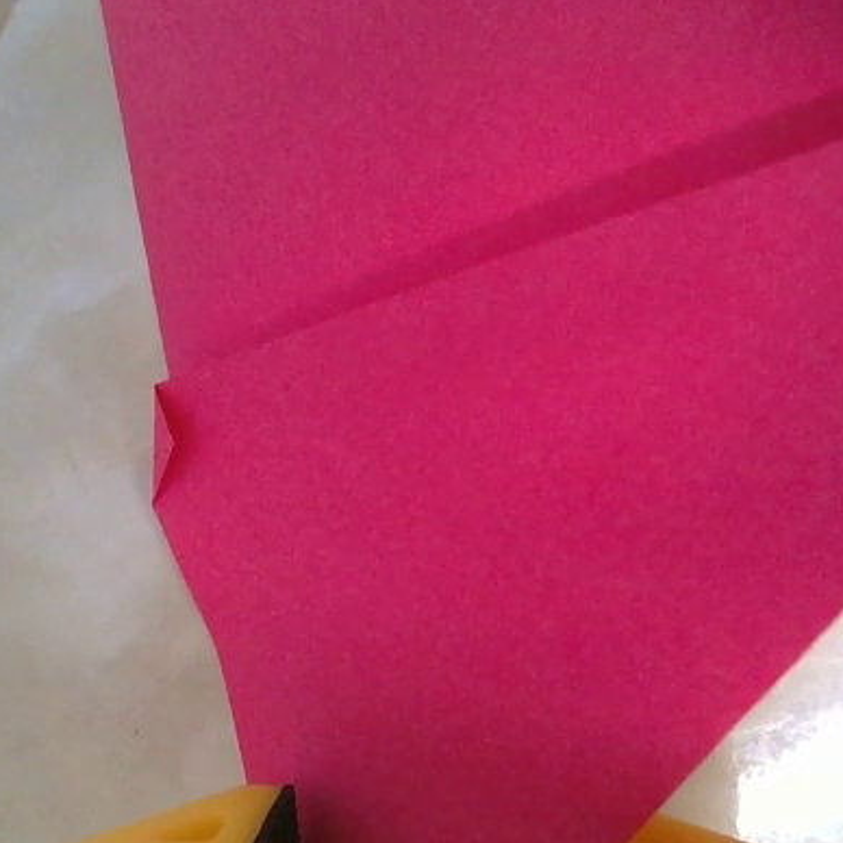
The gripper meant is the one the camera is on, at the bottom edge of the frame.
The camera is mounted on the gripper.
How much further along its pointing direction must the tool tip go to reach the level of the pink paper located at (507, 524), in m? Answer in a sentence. For the fingertips to be even with the pink paper located at (507, 524), the arm must advance 0.005 m.
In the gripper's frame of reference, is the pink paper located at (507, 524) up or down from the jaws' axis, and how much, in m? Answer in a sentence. In gripper coordinates, the vertical correction needed to align with the pink paper located at (507, 524) is 0.035 m up.
